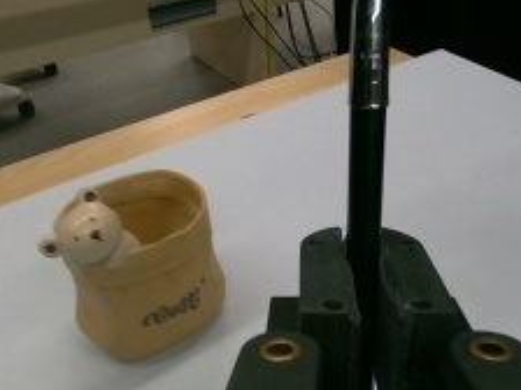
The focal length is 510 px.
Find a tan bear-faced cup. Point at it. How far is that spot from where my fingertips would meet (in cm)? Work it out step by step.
Where the fingertips would meet: pixel (348, 274), depth ~ 11.4 cm
Tan bear-faced cup: pixel (131, 237), depth ~ 23.9 cm
Ahead = object depth - fingertip depth = 23.9 - 11.4 = 12.5 cm
Right of the fingertips ~ -9.2 cm
Down from the fingertips ~ -0.9 cm
Distance = sqrt(ahead**2 + right**2 + down**2) = sqrt(12.5**2 + (-9.2)**2 + (-0.9)**2) = 15.5 cm
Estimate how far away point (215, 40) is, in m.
1.912
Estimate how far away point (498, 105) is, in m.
0.501
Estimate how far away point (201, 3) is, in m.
1.485
